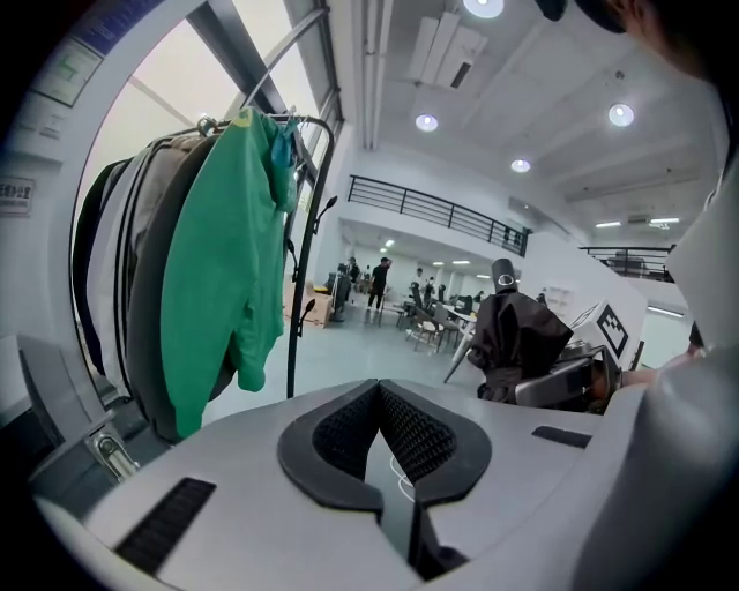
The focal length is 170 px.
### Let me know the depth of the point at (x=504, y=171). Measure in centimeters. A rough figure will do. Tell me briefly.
The point at (x=504, y=171) appears at a camera distance of 384 cm.

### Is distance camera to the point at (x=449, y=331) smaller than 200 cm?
no

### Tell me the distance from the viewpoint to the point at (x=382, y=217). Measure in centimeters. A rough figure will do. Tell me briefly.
Relative to the camera, the point at (x=382, y=217) sits at a depth of 475 cm.

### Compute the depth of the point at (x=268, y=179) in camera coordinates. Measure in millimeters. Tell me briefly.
The camera is separated from the point at (x=268, y=179) by 330 mm.

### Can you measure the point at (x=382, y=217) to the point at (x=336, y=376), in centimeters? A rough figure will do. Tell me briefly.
Measured point to point, the point at (x=382, y=217) and the point at (x=336, y=376) are 437 cm apart.

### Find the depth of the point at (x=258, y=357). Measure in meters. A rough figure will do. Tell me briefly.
Looking through the camera, the point at (x=258, y=357) is about 0.38 m away.

